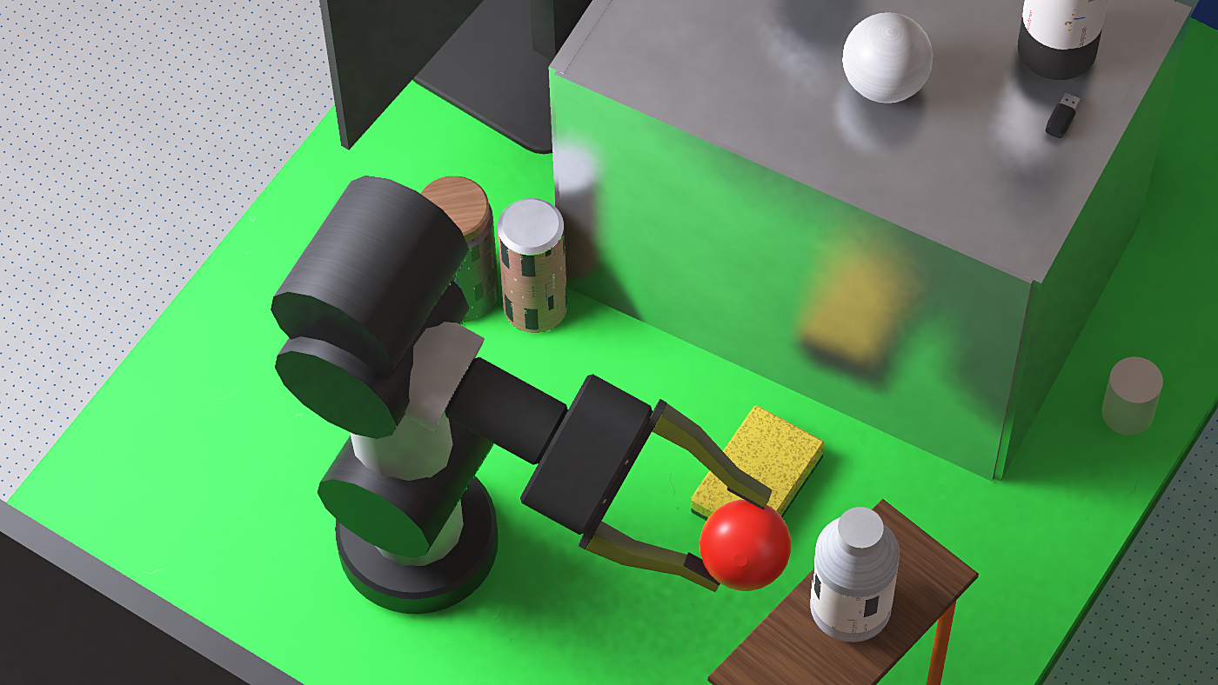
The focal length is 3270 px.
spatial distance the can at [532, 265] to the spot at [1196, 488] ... 1.01 m
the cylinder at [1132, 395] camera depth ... 2.61 m
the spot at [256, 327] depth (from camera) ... 2.71 m
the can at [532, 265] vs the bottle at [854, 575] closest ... The bottle
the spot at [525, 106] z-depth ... 2.80 m
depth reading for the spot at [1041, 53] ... 2.43 m
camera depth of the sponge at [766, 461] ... 2.62 m
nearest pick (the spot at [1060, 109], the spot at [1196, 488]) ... The spot at [1060, 109]
